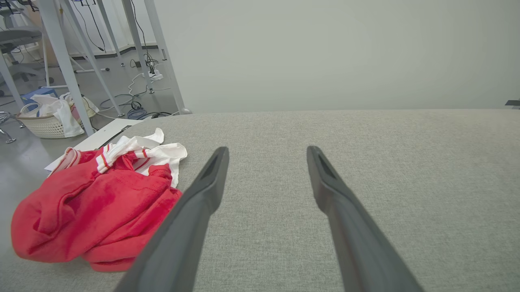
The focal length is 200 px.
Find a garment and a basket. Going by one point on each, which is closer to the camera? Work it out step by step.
Garment: at (94, 212), depth: about 21.4 cm
Basket: at (46, 127), depth: about 100.9 cm
Comparison: 21.4 < 100.9
Closer to the camera: garment
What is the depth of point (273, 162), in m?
0.309
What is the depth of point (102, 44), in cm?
207.2
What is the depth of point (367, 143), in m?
0.336
